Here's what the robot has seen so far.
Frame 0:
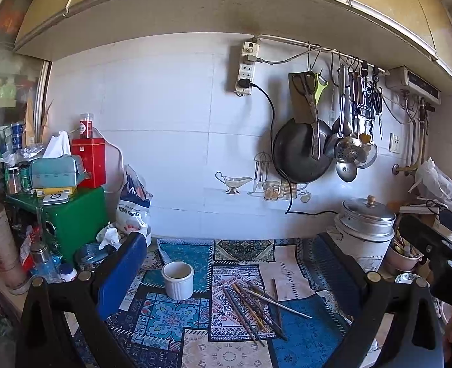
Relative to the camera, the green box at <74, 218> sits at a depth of four hundred ninety-two millimetres.
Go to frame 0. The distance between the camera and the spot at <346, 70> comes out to five hundred thirty-four millimetres.
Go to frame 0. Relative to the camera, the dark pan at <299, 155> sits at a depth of six hundred millimetres.
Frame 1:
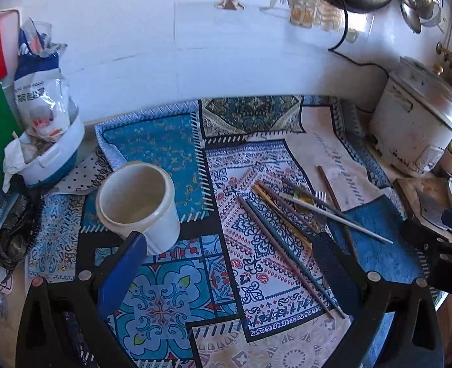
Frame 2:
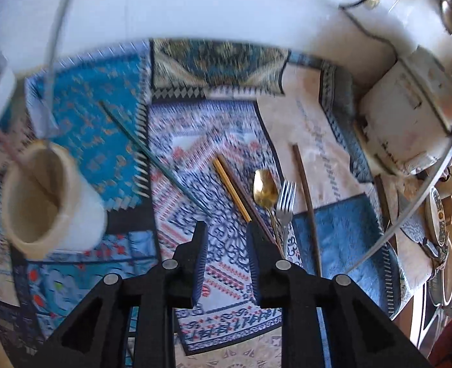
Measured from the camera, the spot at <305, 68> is three hundred twenty-two millimetres away.
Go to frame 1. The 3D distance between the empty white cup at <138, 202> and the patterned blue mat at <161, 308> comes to one hundred thirty-six millimetres.
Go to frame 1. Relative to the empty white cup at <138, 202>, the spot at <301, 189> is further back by eighty-five millimetres.
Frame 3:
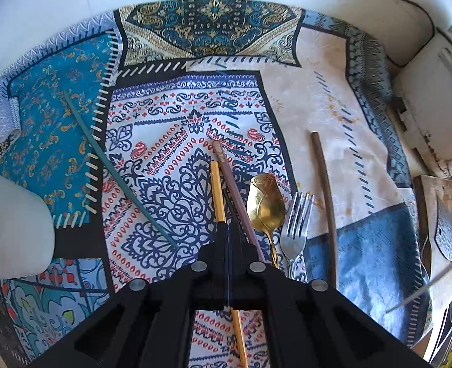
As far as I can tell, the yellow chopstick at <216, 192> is one hundred fifty-seven millimetres from the camera.
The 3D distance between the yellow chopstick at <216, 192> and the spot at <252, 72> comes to one hundred forty-eight millimetres.
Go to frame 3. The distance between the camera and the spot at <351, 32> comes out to one hundred ninety-three millimetres.
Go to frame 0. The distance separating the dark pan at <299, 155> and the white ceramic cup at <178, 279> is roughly five hundred eighteen millimetres.
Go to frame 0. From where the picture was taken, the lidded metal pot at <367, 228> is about five hundred eight millimetres away.
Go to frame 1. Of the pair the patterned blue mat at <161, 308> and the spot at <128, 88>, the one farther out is the spot at <128, 88>.
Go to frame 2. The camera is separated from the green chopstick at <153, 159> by two hundred twenty-one millimetres.
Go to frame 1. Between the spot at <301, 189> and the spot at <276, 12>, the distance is three hundred thirty-two millimetres.
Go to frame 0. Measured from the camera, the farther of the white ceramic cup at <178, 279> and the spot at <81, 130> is the spot at <81, 130>.
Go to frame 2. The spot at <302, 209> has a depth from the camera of two hundred fifty-seven millimetres.
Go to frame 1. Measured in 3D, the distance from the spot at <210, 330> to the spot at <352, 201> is three hundred fourteen millimetres.
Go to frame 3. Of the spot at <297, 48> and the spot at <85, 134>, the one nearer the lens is the spot at <85, 134>.
